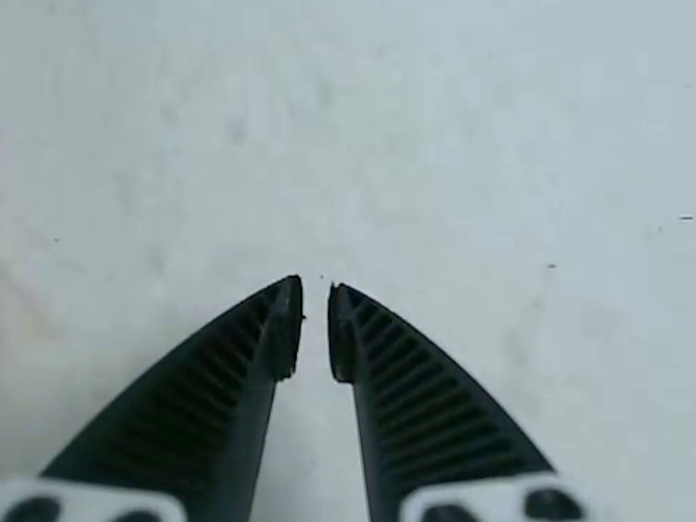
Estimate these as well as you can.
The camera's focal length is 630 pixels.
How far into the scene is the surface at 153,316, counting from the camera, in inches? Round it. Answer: 7in
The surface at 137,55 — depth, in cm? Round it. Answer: 22cm
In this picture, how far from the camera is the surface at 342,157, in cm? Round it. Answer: 20cm
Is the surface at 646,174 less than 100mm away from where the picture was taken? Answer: no
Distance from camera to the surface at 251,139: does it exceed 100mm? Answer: yes
